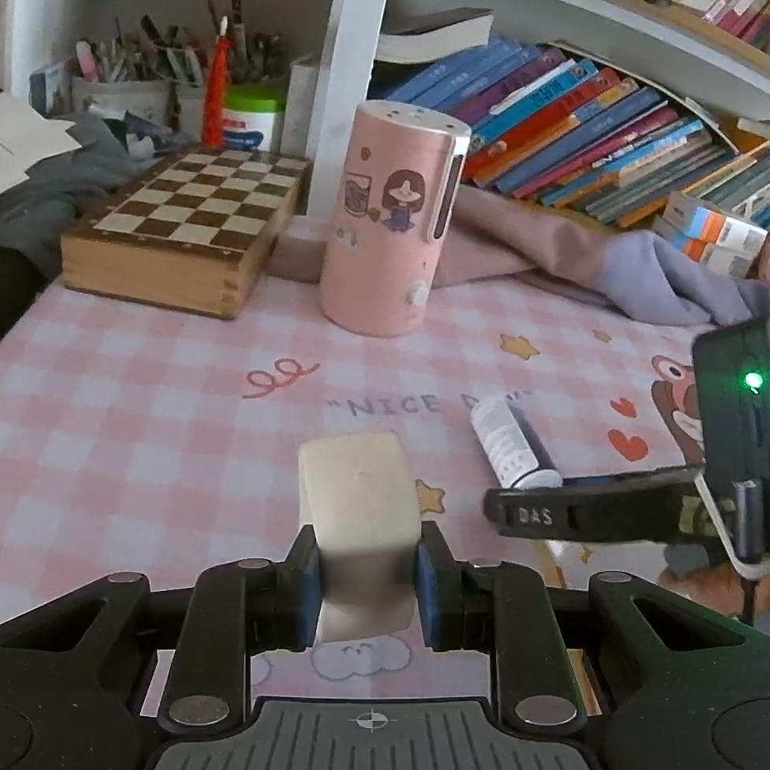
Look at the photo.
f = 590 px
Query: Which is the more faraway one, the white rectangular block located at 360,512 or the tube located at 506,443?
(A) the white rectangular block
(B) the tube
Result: B
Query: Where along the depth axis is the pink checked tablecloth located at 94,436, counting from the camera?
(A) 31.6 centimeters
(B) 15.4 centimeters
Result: A
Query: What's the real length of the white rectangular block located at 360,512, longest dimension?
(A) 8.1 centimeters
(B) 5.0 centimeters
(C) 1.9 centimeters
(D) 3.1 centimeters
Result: B
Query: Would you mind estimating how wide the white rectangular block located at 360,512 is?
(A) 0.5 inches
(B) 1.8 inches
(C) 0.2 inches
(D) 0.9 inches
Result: D
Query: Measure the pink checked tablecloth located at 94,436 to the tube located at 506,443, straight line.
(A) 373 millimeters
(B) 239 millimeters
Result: B
